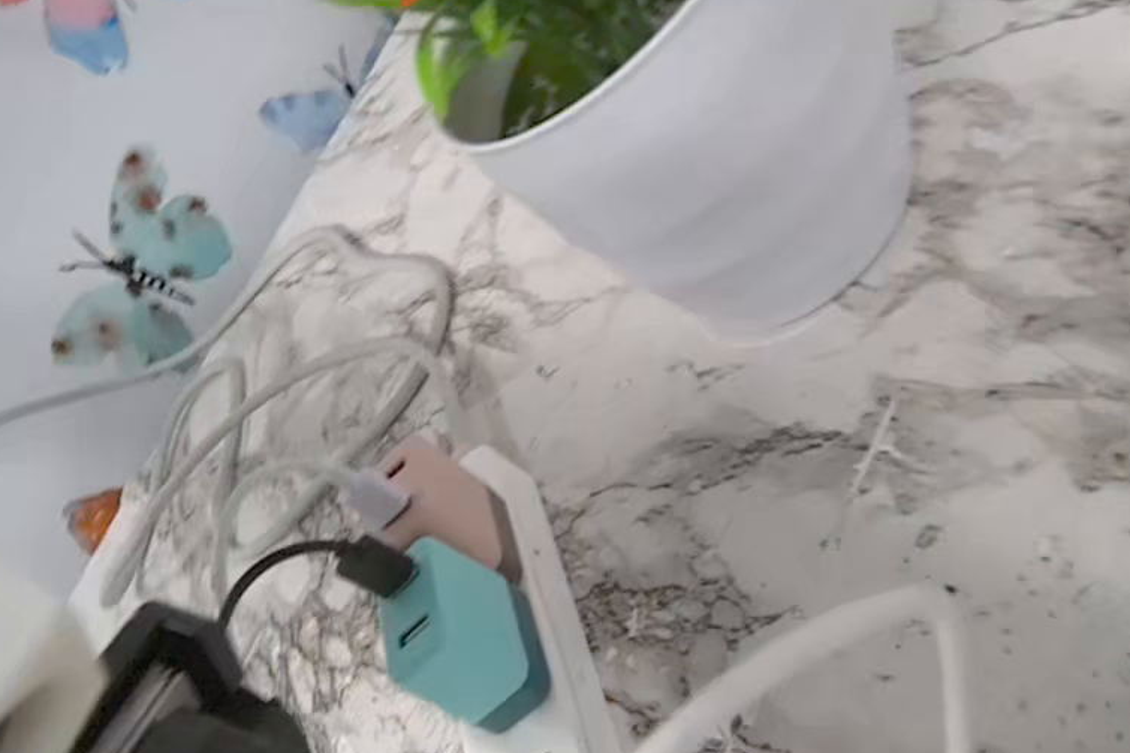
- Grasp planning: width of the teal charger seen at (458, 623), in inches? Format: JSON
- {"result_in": 2.1}
